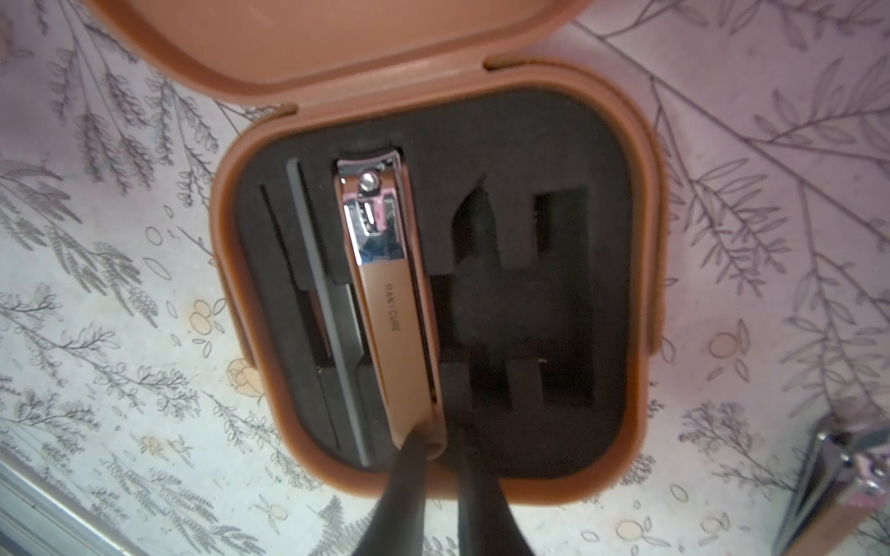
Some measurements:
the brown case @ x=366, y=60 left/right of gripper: left
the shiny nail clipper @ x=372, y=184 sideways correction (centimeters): left: 1.7
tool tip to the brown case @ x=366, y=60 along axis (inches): 0.6
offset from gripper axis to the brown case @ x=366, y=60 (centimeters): left: 1.6, then up: 9.6
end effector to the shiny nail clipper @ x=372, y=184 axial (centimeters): 1.2
